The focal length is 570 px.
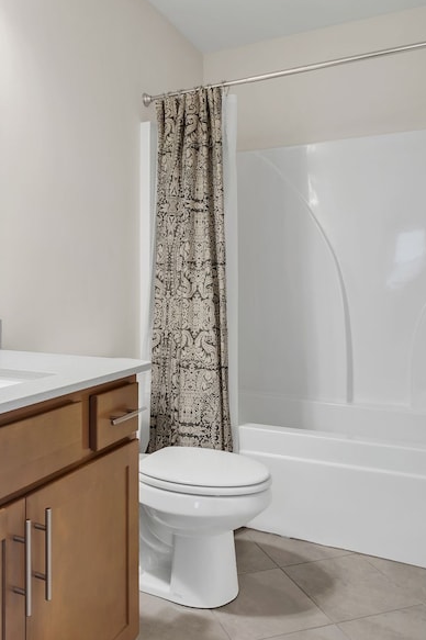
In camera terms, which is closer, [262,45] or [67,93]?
[67,93]

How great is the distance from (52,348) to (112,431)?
0.70 meters

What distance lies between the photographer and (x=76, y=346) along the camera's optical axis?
85.4 inches

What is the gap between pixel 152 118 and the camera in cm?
272

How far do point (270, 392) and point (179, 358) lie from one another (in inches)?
36.6

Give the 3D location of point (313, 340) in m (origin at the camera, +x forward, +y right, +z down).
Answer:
(3.16, 0.54, 0.11)

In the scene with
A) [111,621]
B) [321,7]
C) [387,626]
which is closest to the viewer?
[111,621]

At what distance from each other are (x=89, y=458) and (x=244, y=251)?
215 centimetres

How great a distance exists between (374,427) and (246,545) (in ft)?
3.11

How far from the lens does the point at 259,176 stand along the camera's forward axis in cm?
323

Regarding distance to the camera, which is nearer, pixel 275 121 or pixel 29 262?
pixel 29 262

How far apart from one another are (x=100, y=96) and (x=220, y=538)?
1.76 m

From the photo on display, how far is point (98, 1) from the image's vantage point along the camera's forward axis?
2.27 meters

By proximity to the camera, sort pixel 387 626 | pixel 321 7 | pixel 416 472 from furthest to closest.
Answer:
pixel 321 7
pixel 416 472
pixel 387 626

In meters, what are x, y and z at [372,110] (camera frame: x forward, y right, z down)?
(3.09, 0.85, -1.13)

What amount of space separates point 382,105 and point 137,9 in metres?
1.38

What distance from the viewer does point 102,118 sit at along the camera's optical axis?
90.9 inches

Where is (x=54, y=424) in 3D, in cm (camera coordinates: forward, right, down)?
(118, -33, 22)

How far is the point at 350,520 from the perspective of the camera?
93.0 inches

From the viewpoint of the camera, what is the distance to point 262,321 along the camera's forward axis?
129 inches

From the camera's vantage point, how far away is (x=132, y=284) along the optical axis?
2571mm

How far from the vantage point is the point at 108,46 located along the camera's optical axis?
2.34 metres
